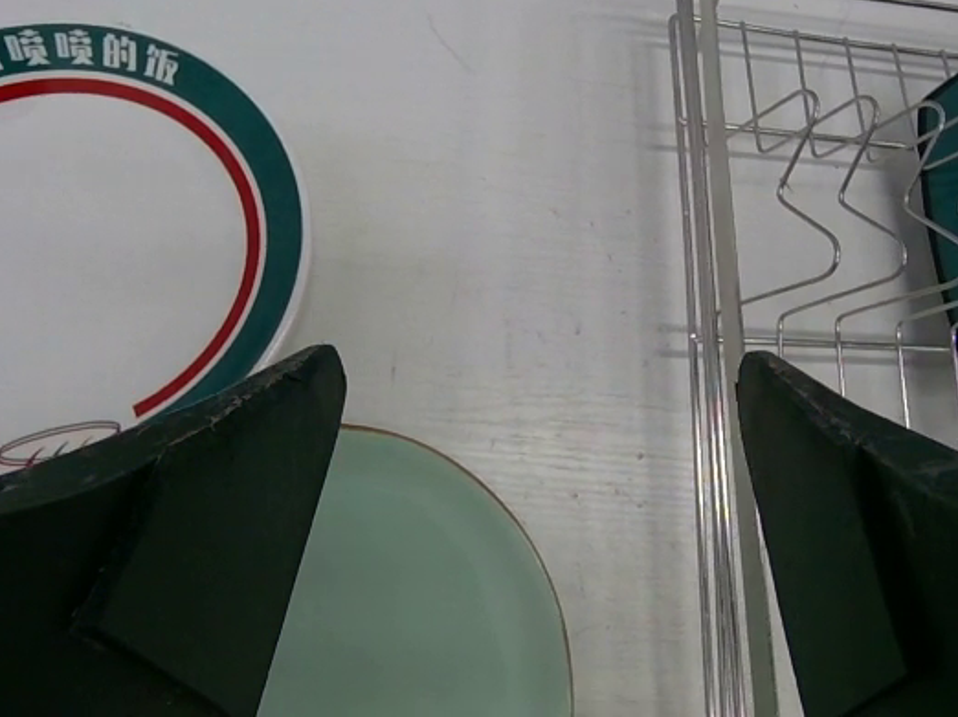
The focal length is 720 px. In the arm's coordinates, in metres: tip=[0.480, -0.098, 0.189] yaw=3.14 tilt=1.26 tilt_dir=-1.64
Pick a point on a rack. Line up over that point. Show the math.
Rack: pixel (802, 153)
Going straight down, the gripper lands at: (468, 463)
Offset right in the image: about 0.170 m
Offset up in the image: about 0.166 m
Image right, in the arm's axes = (cos(yaw), sin(yaw)) = (cos(3.14), sin(3.14)) = (-1.000, 0.002)
Image up, in the arm's axes = (-sin(yaw), cos(yaw)) = (-0.002, -1.000)
Move = offset right * image right + offset up * image up = 0.170 * (-1.000, 0.002) + 0.166 * (-0.002, -1.000) = (-0.170, -0.166) m
Target = tip + move = (0.480, -0.098) + (-0.170, -0.166) = (0.310, -0.264) m
Distance to move = sqrt((-0.170)^2 + (-0.166)^2) = 0.238 m
Already lined up (within 0.02 m)? 0.238 >= 0.02, so no
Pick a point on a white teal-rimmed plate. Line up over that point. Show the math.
White teal-rimmed plate: pixel (149, 230)
Going straight down, the gripper lands at: (468, 463)
Offset right in the image: about -0.140 m
Offset up in the image: about 0.091 m
Image right, in the arm's axes = (cos(yaw), sin(yaw)) = (cos(3.14), sin(3.14)) = (-1.000, 0.002)
Image up, in the arm's axes = (-sin(yaw), cos(yaw)) = (-0.002, -1.000)
Move = offset right * image right + offset up * image up = -0.140 * (-1.000, 0.002) + 0.091 * (-0.002, -1.000) = (0.140, -0.091) m
Target = tip + move = (0.480, -0.098) + (0.140, -0.091) = (0.620, -0.189) m
Distance to move = sqrt(0.140^2 + (-0.091)^2) = 0.167 m
Already lined up (within 0.02 m)? 0.167 >= 0.02, so no
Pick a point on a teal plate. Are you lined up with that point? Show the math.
Teal plate: pixel (423, 615)
Going straight down, the gripper lands at: (468, 463)
Offset right in the image: about -0.015 m
Offset up in the image: about -0.059 m
Image right, in the arm's axes = (cos(yaw), sin(yaw)) = (cos(3.14), sin(3.14)) = (-1.000, 0.002)
Image up, in the arm's axes = (-sin(yaw), cos(yaw)) = (-0.002, -1.000)
Move = offset right * image right + offset up * image up = -0.015 * (-1.000, 0.002) + (-0.059) * (-0.002, -1.000) = (0.015, 0.059) m
Target = tip + move = (0.480, -0.098) + (0.015, 0.059) = (0.495, -0.039) m
Distance to move = sqrt(0.015^2 + 0.059^2) = 0.061 m
Lined up (within 0.02 m)? 0.061 >= 0.02, so no
